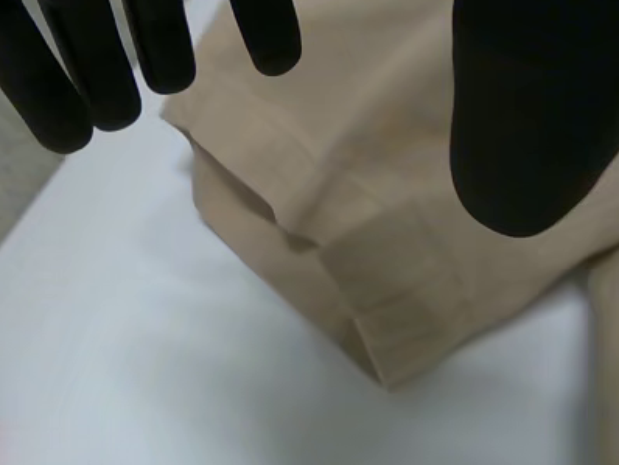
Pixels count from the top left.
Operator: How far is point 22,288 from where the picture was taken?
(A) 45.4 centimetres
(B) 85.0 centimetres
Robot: A
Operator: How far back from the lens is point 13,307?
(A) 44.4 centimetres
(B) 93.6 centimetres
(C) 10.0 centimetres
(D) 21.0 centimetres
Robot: A
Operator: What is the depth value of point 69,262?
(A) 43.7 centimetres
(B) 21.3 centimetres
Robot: A
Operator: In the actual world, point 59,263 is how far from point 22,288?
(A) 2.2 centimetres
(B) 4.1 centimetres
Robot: B
